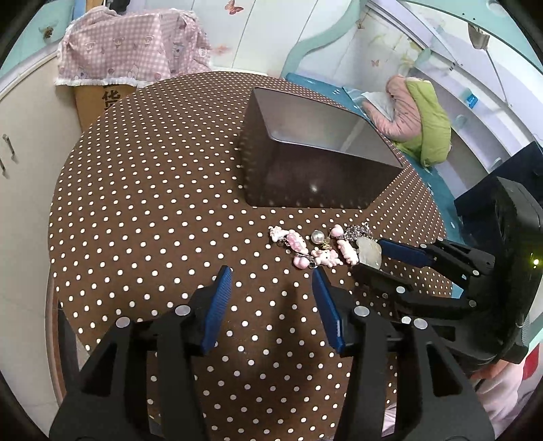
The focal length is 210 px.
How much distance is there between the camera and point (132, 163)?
0.163m

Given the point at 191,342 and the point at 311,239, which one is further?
the point at 311,239

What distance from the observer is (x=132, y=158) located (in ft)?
0.545

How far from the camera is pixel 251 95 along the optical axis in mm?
167

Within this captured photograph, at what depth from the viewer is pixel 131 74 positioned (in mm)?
540

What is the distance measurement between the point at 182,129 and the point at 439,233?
15.87 inches

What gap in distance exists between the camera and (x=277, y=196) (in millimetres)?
173

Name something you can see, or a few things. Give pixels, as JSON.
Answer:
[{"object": "pink checked cover", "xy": [129, 43]}]

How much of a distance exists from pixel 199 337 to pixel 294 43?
1.701 m

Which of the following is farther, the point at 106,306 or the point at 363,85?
the point at 363,85

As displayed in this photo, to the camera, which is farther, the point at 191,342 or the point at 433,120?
the point at 433,120

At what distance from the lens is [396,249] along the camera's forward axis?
17.2 cm

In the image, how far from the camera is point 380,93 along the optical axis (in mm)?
1180

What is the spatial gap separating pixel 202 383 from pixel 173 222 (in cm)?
11.6

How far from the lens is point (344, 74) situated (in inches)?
53.62

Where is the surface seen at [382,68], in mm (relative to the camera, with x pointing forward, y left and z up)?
(1292, -986, 1331)

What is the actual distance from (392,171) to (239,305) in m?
0.175

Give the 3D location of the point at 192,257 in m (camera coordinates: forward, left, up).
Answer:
(0.136, 0.055, -0.027)
